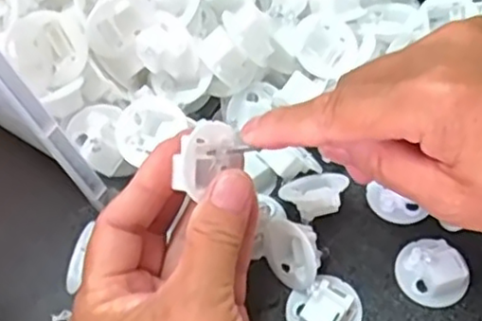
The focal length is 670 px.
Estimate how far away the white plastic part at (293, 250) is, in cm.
30.4
